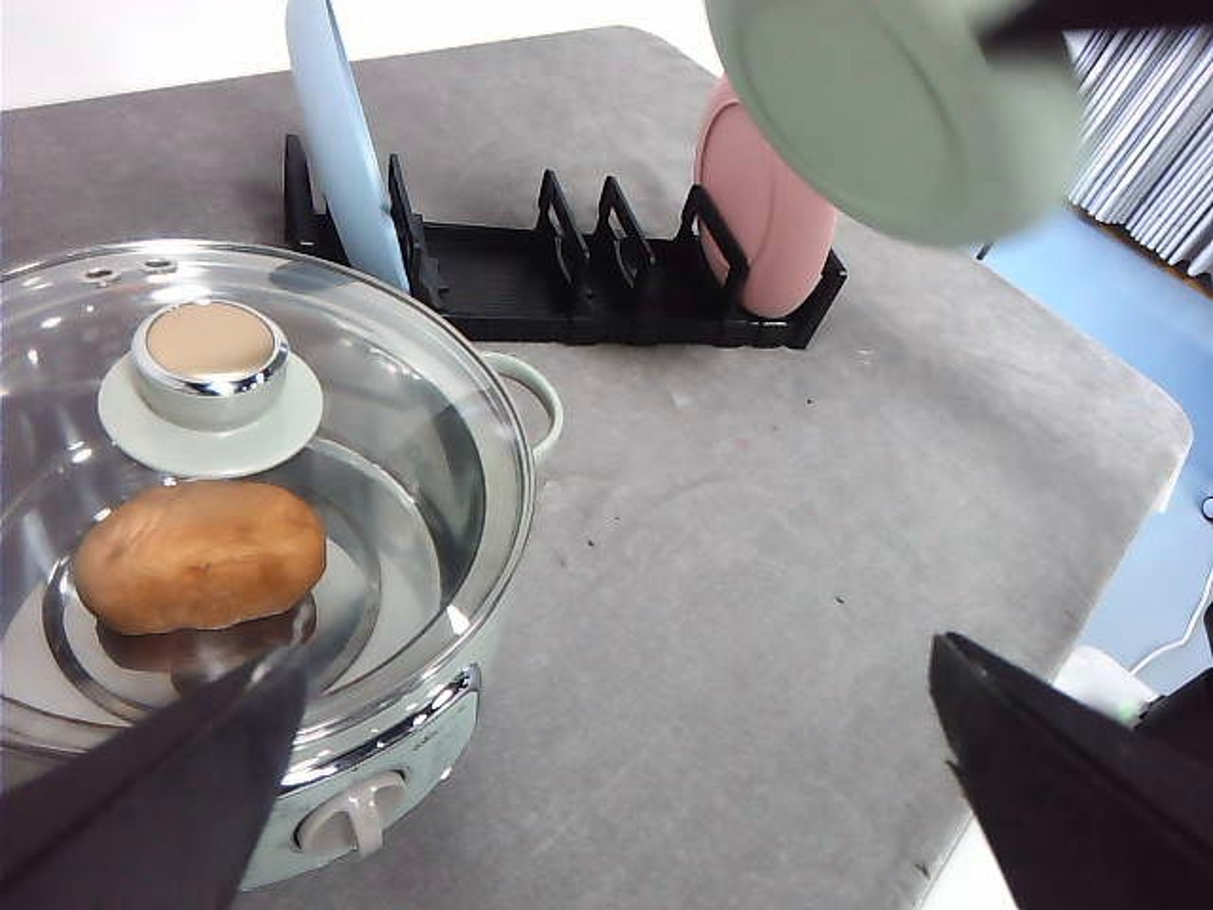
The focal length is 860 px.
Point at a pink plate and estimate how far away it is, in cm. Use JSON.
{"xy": [759, 218], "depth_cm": 62.5}
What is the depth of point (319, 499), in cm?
43.8
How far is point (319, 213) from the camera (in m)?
0.620
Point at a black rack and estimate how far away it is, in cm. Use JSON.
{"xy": [569, 285], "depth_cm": 64.6}
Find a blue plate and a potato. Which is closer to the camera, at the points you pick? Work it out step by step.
Blue plate: at (342, 133), depth ≈ 46.7 cm
Potato: at (199, 554), depth ≈ 33.9 cm
Comparison: 33.9 < 46.7
Closer: potato
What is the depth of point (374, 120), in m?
0.783
